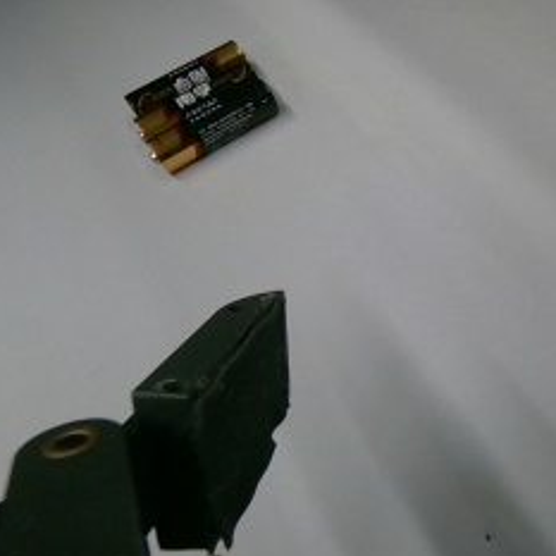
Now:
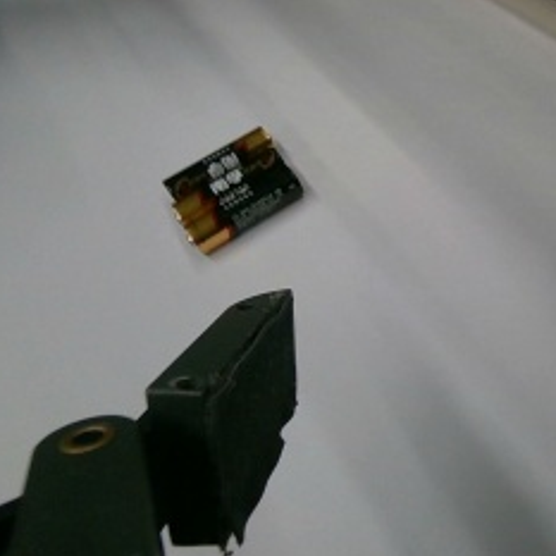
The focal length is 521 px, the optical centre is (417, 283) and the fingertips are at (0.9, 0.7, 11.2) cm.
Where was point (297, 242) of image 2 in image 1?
[270, 160]
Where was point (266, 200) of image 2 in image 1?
[236, 115]
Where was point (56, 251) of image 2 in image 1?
[9, 173]
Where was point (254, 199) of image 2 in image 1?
[223, 113]
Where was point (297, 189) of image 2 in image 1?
[270, 104]
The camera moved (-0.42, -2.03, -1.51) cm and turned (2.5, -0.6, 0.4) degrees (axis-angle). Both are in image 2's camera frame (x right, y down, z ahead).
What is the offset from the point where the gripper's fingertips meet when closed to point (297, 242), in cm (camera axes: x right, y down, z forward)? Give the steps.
In image 1: (270, 160)
Lens distortion: small
With the camera's turn undone = (270, 160) rotated by (-2.5, 0.6, -0.4) degrees = (276, 185)
Shift in y = 185 - 242 = -57 px
Pixels from centre = 185 - 283 = -98 px
Depth = (focal length × move down - pixels from centre × move ahead) / shift = (521 × (-2.03) - (-98) × (-1.51)) / (-57) = (-1057.63 - 147.98) / (-57) = -1205.61 / (-57) = 21.2 cm
Right of the camera = (x - centre x) × depth / focal length = (297 - 417) × 21.2 / 521 = -4.9 cm
Down from the camera = (y - centre y) × depth / focal length = (242 - 283) × 21.2 / 521 = -1.7 cm
From the fingertips = (right, down, depth) - fingertips = (-4.9, -1.7, 21.2) - (0.9, 0.7, 11.2) = (-5.8, -2.4, 10.0) cm
Between the fingers? no
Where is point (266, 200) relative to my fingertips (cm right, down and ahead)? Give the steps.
In image 1: (236, 115)
Lens distortion: small
With the camera's turn undone = (236, 115) rotated by (-2.5, 0.6, -0.4) degrees = (243, 142)
Shift in y = 142 - 200 = -58 px
Pixels from centre = 142 - 283 = -141 px
Depth = (focal length × move down - pixels from centre × move ahead) / shift = (521 × (-2.03) - (-141) × (-1.51)) / (-58) = (-1057.63 - 212.91) / (-58) = -1270.54 / (-58) = 21.9 cm
Right of the camera = (x - centre x) × depth / focal length = (266 - 417) × 21.9 / 521 = -6.3 cm
Down from the camera = (y - centre y) × depth / focal length = (200 - 283) × 21.9 / 521 = -3.5 cm
From the fingertips = (right, down, depth) - fingertips = (-6.3, -3.5, 21.9) - (0.9, 0.7, 11.2) = (-7.2, -4.2, 10.7) cm
Between the fingers? no
